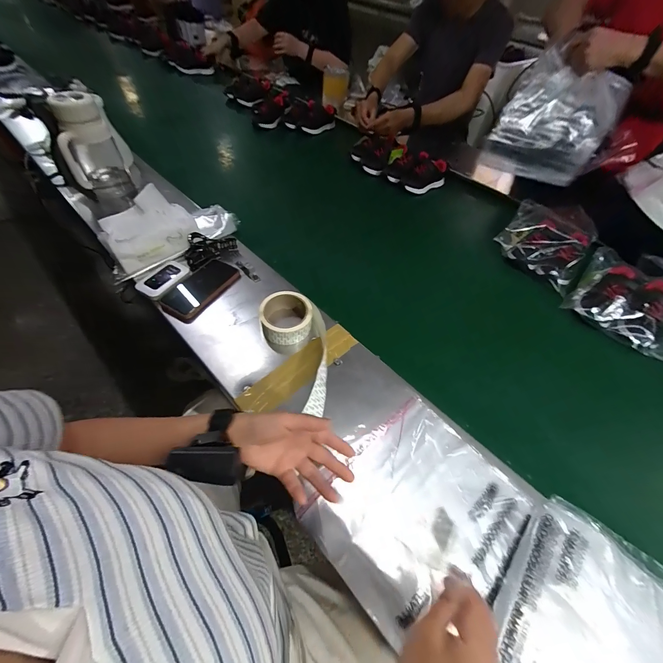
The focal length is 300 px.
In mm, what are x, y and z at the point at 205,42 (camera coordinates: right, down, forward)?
(-647, -1482, 1556)

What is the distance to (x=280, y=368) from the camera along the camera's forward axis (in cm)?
53.2

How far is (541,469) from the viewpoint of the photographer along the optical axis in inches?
18.77

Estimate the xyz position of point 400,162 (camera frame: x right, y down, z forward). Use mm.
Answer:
(227, -557, 1002)

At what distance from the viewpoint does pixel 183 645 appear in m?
0.15

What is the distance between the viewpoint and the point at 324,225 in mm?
1380

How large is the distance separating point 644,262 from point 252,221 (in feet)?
4.51

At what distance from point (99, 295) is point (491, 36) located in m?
1.85

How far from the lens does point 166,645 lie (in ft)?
0.49

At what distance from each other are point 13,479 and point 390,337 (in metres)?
0.98

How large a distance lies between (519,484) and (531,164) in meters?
0.85

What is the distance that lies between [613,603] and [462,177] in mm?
1080

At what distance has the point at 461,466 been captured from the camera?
1.482 feet

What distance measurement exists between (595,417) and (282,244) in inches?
53.79

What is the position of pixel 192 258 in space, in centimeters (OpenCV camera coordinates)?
(-30.4, -15.8, 66.2)

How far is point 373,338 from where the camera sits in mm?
1102

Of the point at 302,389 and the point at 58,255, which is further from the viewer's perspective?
the point at 58,255

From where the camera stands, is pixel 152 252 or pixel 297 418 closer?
pixel 297 418

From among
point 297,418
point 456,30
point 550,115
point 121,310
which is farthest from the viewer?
point 121,310

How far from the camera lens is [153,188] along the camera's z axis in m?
0.61

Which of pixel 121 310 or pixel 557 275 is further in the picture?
pixel 121 310

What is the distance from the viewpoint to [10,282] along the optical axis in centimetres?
144.8

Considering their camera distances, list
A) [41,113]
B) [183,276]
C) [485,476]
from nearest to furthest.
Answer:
[485,476] < [183,276] < [41,113]
